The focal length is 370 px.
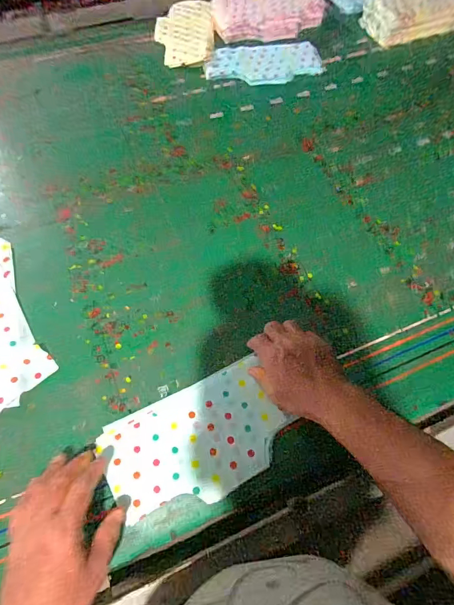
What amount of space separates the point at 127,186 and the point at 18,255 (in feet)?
0.791

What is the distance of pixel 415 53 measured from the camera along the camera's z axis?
1.026 metres

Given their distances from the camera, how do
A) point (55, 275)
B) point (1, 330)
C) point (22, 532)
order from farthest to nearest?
point (55, 275) > point (1, 330) > point (22, 532)

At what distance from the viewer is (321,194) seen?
2.452 feet

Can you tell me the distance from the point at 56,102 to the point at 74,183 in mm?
277

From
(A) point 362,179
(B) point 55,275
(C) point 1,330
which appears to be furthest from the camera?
(A) point 362,179

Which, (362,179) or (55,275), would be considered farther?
(362,179)

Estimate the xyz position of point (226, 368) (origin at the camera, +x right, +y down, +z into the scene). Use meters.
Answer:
(0.000, 0.100, 0.559)

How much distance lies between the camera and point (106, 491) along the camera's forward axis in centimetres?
47.6

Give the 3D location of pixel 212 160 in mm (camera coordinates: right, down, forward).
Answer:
(-30, -303, 792)

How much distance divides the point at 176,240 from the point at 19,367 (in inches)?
12.69

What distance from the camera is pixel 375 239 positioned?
2.250 ft

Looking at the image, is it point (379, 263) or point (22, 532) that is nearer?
point (22, 532)

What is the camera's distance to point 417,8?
1.027m

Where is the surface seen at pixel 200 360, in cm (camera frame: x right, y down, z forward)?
(-4.1, 9.0, 57.7)

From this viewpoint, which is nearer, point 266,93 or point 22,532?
point 22,532

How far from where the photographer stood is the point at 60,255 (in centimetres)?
65.1

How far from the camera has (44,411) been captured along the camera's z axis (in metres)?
0.525

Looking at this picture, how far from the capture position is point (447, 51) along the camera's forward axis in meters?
1.031

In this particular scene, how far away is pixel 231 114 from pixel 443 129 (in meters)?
0.497

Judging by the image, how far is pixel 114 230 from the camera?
683 millimetres

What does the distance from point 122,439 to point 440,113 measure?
1.003m

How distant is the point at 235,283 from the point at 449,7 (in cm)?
111.3
